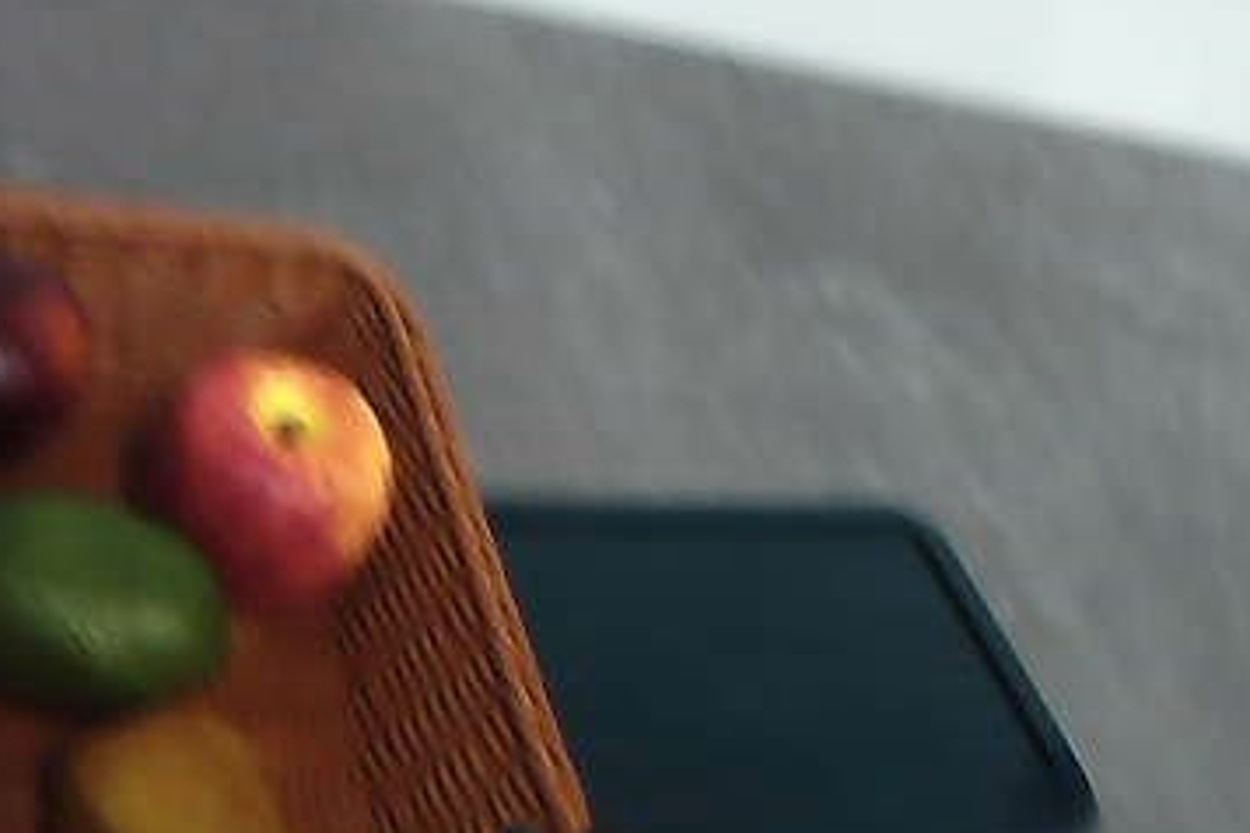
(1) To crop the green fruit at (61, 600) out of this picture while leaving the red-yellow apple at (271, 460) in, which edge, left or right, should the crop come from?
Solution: Left
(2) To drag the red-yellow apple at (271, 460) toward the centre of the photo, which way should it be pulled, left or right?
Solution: Right
